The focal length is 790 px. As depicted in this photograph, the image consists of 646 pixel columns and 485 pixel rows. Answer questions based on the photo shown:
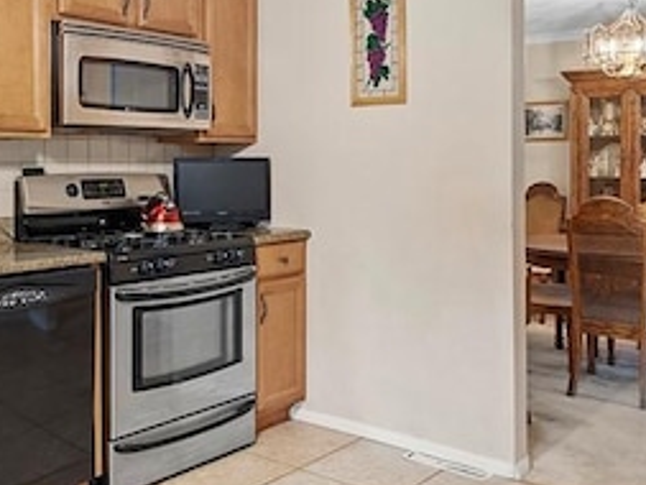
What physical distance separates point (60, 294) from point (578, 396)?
273cm

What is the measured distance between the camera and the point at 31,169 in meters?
3.28

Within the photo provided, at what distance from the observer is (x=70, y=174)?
11.1 feet

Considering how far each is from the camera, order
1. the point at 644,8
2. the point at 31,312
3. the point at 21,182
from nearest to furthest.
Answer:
the point at 31,312 → the point at 21,182 → the point at 644,8

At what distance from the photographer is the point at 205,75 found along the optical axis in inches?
140

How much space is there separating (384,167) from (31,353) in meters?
1.64

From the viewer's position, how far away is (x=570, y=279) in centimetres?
417

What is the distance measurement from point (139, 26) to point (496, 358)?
6.62ft

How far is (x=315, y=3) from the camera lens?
3621 mm

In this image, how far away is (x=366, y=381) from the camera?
11.9 feet

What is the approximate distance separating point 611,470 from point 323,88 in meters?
2.01

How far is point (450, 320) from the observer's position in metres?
3.34

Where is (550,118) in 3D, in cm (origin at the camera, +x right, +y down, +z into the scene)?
(182, -101, 632)

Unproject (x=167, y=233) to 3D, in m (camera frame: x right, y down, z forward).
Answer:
(-0.67, -0.05, 3.38)

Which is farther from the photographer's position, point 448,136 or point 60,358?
point 448,136

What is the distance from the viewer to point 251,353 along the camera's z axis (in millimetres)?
3479

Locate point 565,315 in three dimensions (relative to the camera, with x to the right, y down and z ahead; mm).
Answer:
(1355, 391, 4521)

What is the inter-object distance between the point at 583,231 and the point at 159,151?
2.18 meters

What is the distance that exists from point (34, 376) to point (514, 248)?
1.82 metres

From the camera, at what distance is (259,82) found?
12.8 feet

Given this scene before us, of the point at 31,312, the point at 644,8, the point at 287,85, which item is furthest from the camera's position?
the point at 644,8

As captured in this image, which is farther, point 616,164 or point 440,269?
point 616,164

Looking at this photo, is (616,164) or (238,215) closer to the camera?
(238,215)
